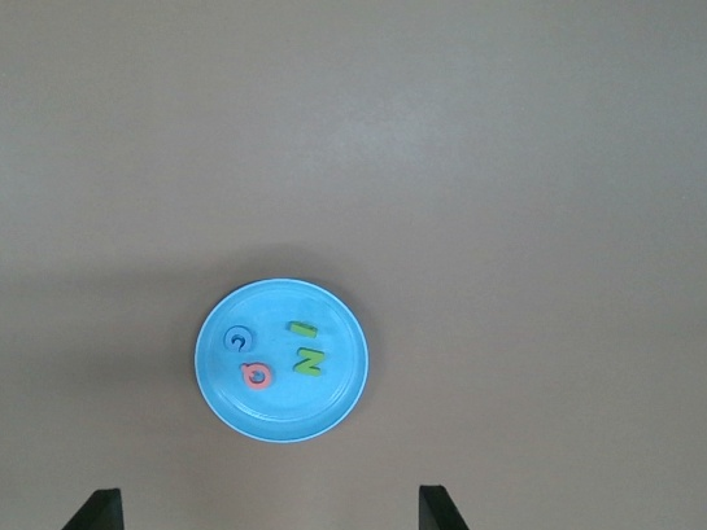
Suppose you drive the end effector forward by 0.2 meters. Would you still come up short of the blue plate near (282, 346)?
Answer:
yes
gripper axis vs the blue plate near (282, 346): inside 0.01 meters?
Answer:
no
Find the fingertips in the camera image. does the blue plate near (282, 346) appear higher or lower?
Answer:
higher
